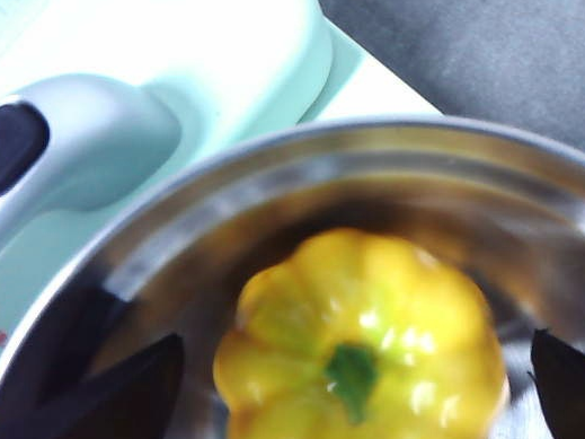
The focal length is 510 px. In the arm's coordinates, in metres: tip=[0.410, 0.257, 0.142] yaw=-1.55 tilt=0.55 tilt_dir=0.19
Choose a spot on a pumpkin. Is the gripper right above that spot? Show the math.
Pumpkin: pixel (360, 368)
Where the gripper would land: (361, 349)
Offset right in the picture ~ 0.000 m
Offset up in the picture ~ -0.004 m
Picture right, in the arm's axes = (cos(yaw), sin(yaw)) = (cos(-1.55), sin(-1.55)) = (0.021, -1.000)
Picture up, in the arm's axes = (-sin(yaw), cos(yaw)) = (1.000, 0.021)
Move = offset right * picture right + offset up * picture up = 0.000 * (0.021, -1.000) + (-0.004) * (1.000, 0.021) = (-0.004, 0.000) m
Target = tip + move = (0.410, 0.257) + (-0.004, 0.000) = (0.406, 0.257) m
Distance to move = sqrt((-0.004)**2 + 0.000**2) = 0.004 m
Lined up (within 0.02 m)? 0.004 < 0.02, so yes
